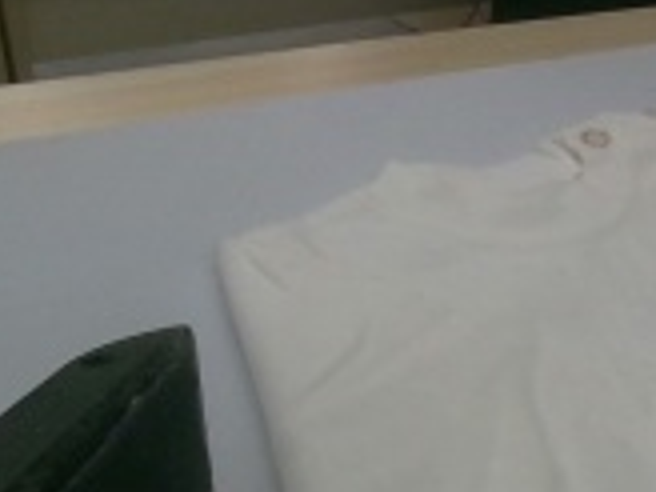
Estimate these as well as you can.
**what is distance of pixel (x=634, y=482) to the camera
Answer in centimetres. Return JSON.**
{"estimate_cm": 21}

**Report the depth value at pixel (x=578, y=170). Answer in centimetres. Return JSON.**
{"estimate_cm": 35}

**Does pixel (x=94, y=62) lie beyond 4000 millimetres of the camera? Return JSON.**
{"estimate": false}

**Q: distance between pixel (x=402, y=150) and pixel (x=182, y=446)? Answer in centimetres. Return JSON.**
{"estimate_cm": 28}

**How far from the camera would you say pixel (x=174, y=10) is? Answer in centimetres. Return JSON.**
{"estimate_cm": 155}

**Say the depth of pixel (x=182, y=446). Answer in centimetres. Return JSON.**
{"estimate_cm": 9}

